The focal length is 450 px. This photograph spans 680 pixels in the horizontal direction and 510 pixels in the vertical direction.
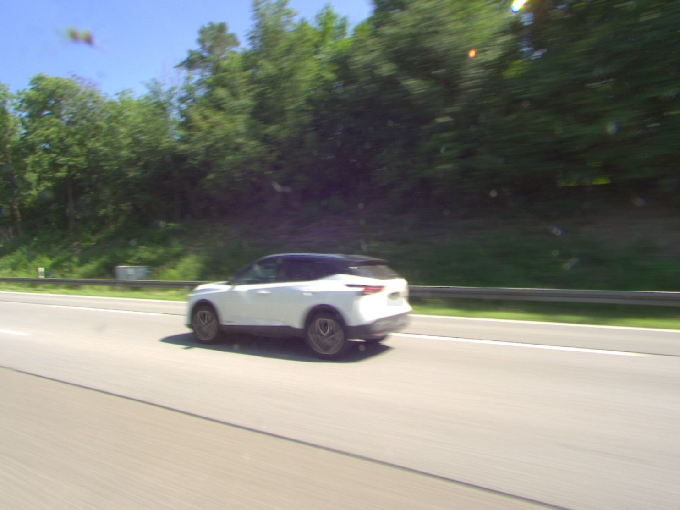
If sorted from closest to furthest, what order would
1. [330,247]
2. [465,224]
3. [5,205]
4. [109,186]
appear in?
1. [465,224]
2. [330,247]
3. [109,186]
4. [5,205]

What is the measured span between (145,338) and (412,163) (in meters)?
15.8

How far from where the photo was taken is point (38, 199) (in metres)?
44.7

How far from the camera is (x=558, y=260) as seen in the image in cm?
1575

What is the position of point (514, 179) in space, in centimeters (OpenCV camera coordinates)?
(781, -323, 2051)

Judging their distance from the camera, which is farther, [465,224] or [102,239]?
[102,239]

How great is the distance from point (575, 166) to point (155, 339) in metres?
17.7

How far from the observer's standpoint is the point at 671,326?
10305mm

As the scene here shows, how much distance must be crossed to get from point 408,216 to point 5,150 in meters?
42.1

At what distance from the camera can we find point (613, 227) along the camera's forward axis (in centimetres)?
1706

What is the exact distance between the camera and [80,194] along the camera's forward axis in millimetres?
43601

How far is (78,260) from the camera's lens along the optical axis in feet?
104

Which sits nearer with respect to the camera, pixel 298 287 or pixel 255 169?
pixel 298 287

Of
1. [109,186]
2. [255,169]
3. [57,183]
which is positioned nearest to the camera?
[255,169]

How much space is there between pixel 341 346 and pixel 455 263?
10.3 metres

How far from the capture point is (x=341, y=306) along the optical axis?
6803mm

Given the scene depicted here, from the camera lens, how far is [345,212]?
24982mm

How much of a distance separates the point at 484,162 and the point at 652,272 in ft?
24.0

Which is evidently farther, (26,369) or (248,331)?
(248,331)

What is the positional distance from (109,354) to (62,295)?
16.8 meters

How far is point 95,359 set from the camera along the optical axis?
22.3ft

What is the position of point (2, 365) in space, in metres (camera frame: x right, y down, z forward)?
(-5.04, 1.58, 6.52)

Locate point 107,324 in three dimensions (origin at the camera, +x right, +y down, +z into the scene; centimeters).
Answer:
(-573, 164, 1090)
